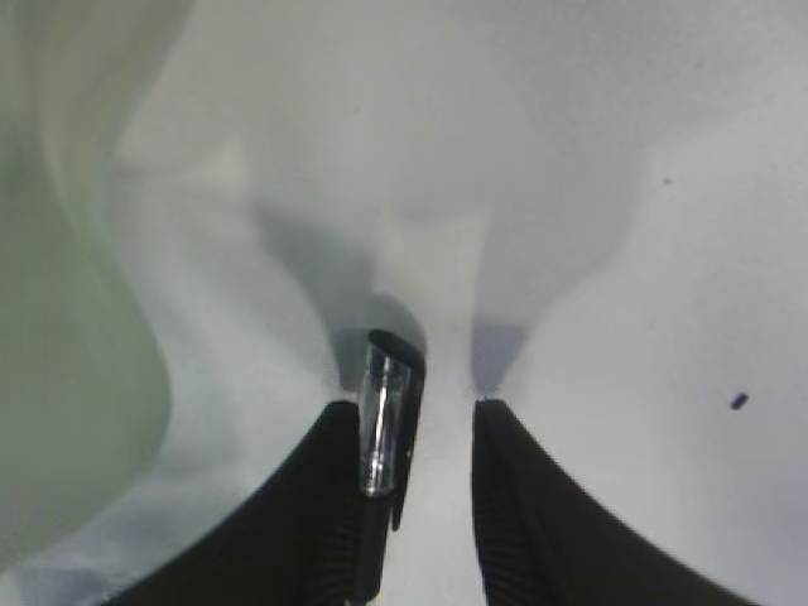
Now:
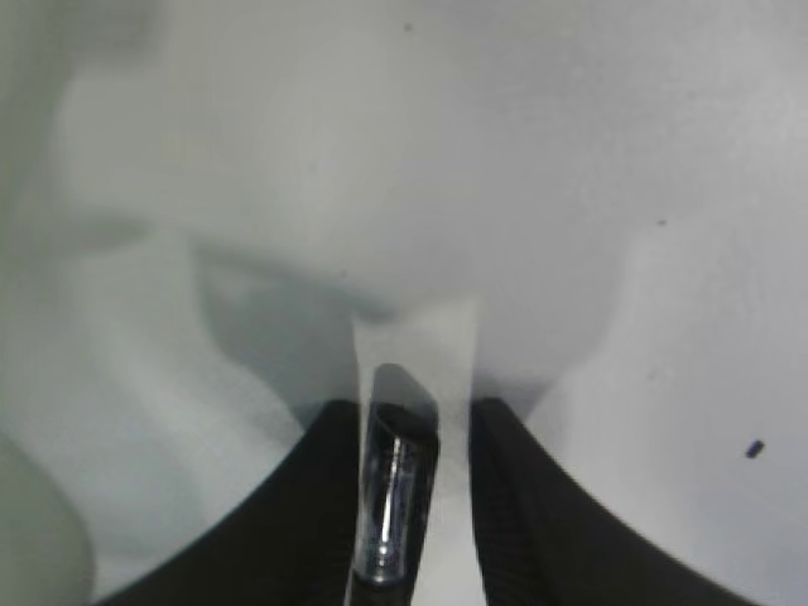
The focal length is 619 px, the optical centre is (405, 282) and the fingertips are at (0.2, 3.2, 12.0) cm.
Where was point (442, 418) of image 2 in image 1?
[432, 349]
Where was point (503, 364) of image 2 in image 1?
[495, 303]
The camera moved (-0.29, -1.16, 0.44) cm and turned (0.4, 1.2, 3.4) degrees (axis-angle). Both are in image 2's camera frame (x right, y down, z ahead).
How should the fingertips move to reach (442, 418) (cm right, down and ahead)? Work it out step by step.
Same point in image 1: (432, 349)
Lens distortion: small
Corrected for the turn = (432, 349) rotated by (-0.4, -1.2, -3.4) degrees = (423, 352)
Parallax in y = 352 - 418 = -66 px
Pixels from centre = 352 - 282 = 70 px
Depth = (focal length * move down - pixels from centre * move ahead) / parallax = (619 * (-1.16) - 70 * 0.44) / (-66) = (-718.04 - 30.8) / (-66) = -748.84 / (-66) = 11.3 cm
Right of the camera = (x - centre x) * depth / focal length = (442 - 405) * 11.3 / 619 = 0.7 cm
Down from the camera = (y - centre y) * depth / focal length = (418 - 282) * 11.3 / 619 = 2.5 cm
From the fingertips = (right, down, depth) - fingertips = (0.7, 2.5, 11.3) - (0.2, 3.2, 12.0) = (0.5, -0.7, -0.7) cm
Between the fingers? yes
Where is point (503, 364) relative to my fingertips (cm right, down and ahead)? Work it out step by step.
Same point in image 1: (495, 303)
Lens distortion: small
Corrected for the turn = (495, 303) rotated by (-0.4, -1.2, -3.4) degrees = (483, 302)
Parallax in y = 302 - 364 = -62 px
Pixels from centre = 302 - 282 = 20 px
Depth = (focal length * move down - pixels from centre * move ahead) / parallax = (619 * (-1.16) - 20 * 0.44) / (-62) = (-718.04 - 8.8) / (-62) = -726.84 / (-62) = 11.7 cm
Right of the camera = (x - centre x) * depth / focal length = (503 - 405) * 11.7 / 619 = 1.9 cm
Down from the camera = (y - centre y) * depth / focal length = (364 - 282) * 11.7 / 619 = 1.5 cm
From the fingertips = (right, down, depth) - fingertips = (1.9, 1.5, 11.7) - (0.2, 3.2, 12.0) = (1.7, -1.7, -0.3) cm
Between the fingers? maybe
